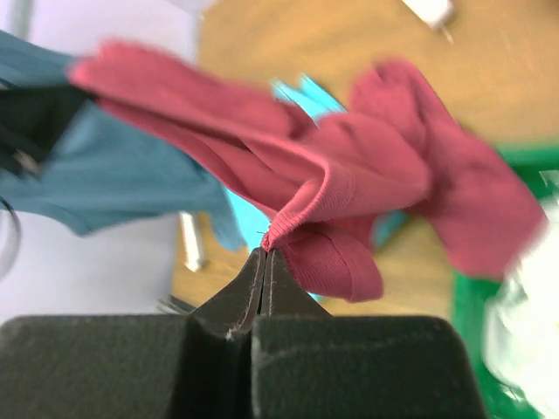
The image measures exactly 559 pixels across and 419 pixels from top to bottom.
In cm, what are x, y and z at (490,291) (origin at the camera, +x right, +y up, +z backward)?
(17.7, -6.8, -28.8)

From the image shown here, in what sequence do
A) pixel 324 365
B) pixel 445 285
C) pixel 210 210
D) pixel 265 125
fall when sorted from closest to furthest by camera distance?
pixel 324 365 < pixel 265 125 < pixel 445 285 < pixel 210 210

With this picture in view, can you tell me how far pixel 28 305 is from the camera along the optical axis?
2.214 feet

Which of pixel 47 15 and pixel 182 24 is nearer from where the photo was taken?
pixel 47 15

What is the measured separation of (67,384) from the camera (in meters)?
0.030

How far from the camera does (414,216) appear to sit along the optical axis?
1.200ft

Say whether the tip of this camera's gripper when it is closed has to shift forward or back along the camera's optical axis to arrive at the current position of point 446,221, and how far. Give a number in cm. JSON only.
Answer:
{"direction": "forward", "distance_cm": 13.2}

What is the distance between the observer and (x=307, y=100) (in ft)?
1.517

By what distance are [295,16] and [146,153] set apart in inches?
13.35

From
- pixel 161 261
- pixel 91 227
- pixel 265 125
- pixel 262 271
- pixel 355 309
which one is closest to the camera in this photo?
pixel 262 271

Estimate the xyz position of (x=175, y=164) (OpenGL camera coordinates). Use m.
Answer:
(-0.194, 0.086, -0.628)

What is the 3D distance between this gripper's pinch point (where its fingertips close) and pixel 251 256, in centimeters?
1.5

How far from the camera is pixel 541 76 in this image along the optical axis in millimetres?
291

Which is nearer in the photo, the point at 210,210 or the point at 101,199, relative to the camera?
the point at 101,199

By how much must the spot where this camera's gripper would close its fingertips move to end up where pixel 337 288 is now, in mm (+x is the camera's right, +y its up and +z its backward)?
(34, -19, -21)

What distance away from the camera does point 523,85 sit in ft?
0.984

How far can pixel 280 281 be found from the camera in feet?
0.342

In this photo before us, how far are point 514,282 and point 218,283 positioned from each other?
0.486m

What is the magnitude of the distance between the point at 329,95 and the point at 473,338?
0.333 m

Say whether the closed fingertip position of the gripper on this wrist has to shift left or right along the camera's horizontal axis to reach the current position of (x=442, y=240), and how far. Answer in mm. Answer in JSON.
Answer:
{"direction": "right", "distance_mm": 139}

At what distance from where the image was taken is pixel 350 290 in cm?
17.4

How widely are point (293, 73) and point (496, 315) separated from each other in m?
0.424

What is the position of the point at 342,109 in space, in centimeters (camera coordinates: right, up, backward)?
(7.9, 13.3, -44.6)

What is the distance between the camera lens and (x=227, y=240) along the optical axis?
2.037 ft

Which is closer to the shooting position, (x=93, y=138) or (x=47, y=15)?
(x=93, y=138)

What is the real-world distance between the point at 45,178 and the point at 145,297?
1.375 feet

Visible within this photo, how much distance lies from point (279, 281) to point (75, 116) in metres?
0.256
